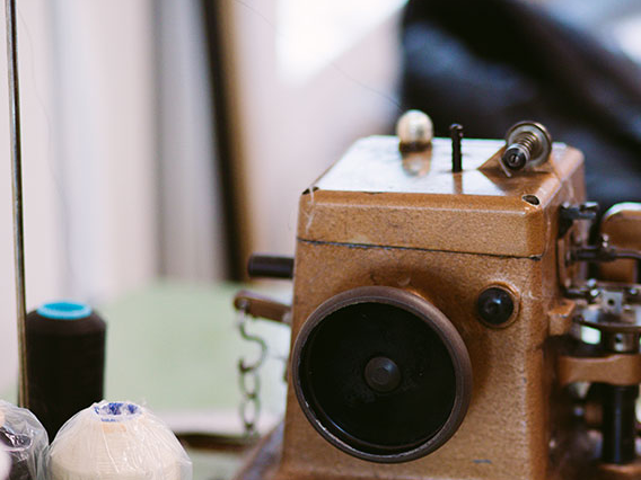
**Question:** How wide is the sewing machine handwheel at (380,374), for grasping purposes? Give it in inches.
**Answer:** Approximately 3.8 in.

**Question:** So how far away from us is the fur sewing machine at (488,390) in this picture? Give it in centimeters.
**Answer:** Approximately 100.9 cm.

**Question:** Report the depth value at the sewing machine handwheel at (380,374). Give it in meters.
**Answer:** Approximately 0.986 m.

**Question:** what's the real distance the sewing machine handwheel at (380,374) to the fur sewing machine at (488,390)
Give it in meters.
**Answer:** Approximately 0.061 m.

